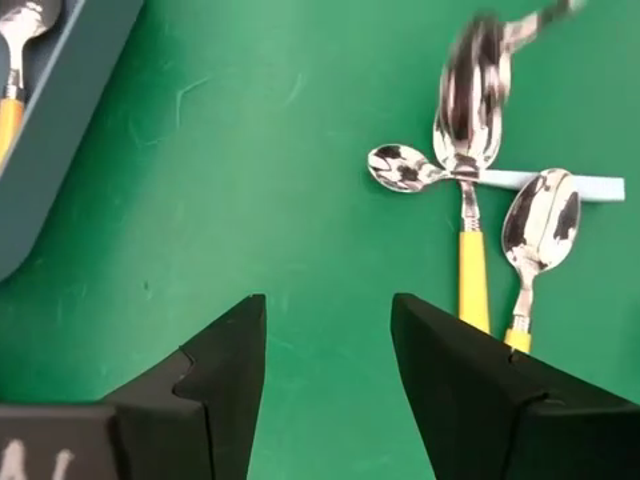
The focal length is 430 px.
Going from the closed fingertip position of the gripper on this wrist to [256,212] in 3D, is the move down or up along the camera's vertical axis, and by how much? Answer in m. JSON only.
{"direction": "up", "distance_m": 0.036}

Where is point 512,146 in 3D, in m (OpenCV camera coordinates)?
(0.120, -0.059, 0.280)

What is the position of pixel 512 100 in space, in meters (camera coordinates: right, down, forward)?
(0.123, -0.089, 0.285)

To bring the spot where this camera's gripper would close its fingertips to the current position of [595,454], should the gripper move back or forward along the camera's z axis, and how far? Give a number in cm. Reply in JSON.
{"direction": "back", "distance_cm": 6.3}

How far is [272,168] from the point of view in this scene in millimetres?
261

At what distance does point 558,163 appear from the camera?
28.1 centimetres

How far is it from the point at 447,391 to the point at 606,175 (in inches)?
10.46

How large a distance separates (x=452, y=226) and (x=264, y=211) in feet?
0.37

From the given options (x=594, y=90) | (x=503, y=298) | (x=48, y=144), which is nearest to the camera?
(x=48, y=144)

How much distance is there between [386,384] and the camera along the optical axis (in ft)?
0.81

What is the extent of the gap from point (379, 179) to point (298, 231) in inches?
2.25

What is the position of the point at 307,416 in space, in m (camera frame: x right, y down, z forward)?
(-0.008, 0.099, 0.240)

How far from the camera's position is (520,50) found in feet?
0.96

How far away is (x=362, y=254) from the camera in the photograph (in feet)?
0.85

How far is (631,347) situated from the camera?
0.875 feet

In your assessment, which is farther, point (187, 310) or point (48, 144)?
point (187, 310)

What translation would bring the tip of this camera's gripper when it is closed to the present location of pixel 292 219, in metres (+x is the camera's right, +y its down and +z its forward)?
(-0.019, -0.032, 0.148)

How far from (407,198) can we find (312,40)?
0.12 metres

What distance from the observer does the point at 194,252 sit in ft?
0.81

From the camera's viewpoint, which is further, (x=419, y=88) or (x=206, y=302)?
(x=419, y=88)

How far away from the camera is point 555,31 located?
29.7 centimetres

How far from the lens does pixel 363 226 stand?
0.858 ft

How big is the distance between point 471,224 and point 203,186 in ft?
0.53

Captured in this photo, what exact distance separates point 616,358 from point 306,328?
0.605ft

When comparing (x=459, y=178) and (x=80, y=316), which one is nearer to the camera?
(x=80, y=316)

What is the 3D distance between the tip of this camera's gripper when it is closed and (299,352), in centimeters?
14.3

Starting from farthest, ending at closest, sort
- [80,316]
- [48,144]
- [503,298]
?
1. [503,298]
2. [80,316]
3. [48,144]
